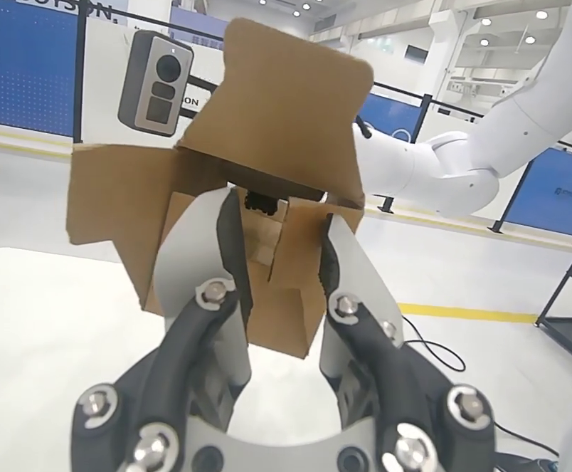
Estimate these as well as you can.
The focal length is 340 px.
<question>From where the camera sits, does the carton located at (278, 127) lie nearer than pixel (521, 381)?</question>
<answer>yes</answer>
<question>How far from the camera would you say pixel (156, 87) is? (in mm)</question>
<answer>227 mm</answer>
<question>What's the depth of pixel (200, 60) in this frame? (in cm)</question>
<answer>259.5 cm</answer>
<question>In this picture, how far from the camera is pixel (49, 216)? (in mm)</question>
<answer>1845 mm</answer>
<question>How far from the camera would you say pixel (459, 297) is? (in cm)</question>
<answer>216.3 cm</answer>
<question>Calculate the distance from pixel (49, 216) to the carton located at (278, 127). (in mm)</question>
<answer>2182 mm</answer>
